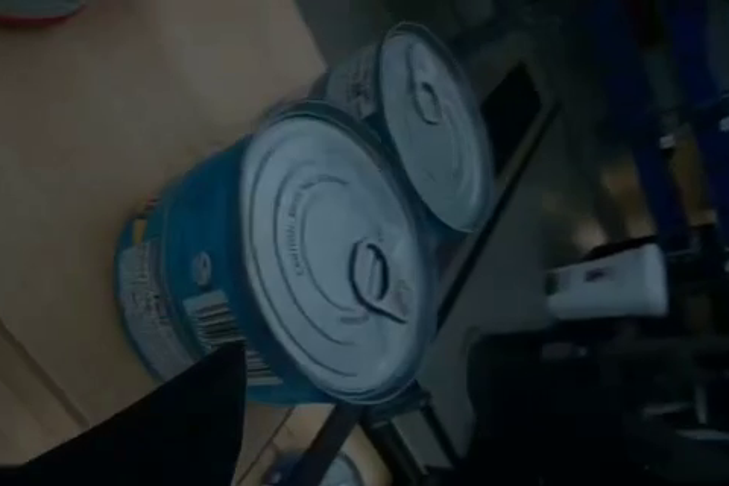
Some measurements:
<question>In this wrist-cam shot, is the teal tins located at (x=277, y=260) right of the fingers? True or false?</question>
<answer>False</answer>
